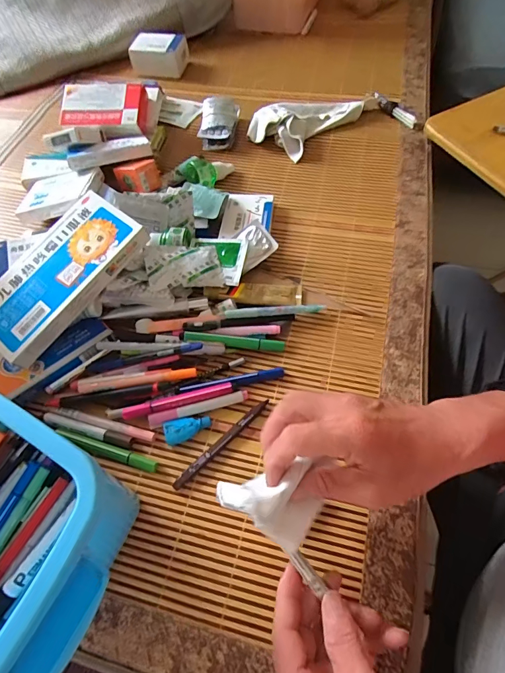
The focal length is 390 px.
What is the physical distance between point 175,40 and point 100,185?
45.6 cm

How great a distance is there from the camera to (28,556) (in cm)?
35.4

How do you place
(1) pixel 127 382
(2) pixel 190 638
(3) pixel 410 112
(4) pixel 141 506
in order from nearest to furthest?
1. (2) pixel 190 638
2. (4) pixel 141 506
3. (1) pixel 127 382
4. (3) pixel 410 112

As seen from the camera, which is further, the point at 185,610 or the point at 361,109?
the point at 361,109

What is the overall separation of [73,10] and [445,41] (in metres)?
0.895

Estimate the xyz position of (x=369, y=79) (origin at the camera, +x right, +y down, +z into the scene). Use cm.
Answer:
(25.6, -56.4, 86.3)

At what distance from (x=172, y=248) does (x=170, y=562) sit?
1.184 feet

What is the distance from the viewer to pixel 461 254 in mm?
1226

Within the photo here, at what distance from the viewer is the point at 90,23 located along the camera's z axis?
0.893 metres

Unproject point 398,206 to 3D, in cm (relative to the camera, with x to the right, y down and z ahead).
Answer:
(22.0, -19.5, 59.2)

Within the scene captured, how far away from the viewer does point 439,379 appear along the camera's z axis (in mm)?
477

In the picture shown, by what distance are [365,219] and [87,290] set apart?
40.1 centimetres

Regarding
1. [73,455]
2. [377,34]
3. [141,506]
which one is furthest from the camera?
[377,34]

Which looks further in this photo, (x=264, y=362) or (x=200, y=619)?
(x=264, y=362)

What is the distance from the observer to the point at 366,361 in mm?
473

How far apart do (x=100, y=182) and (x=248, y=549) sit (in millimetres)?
557

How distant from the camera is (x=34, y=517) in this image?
37.6cm

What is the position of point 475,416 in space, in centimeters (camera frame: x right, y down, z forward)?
(17.4, 6.2, 30.6)

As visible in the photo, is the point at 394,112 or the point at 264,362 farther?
the point at 394,112

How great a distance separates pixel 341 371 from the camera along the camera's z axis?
0.469 m

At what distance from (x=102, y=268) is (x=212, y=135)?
369 millimetres

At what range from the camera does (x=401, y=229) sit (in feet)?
1.856

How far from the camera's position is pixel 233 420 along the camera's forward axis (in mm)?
443
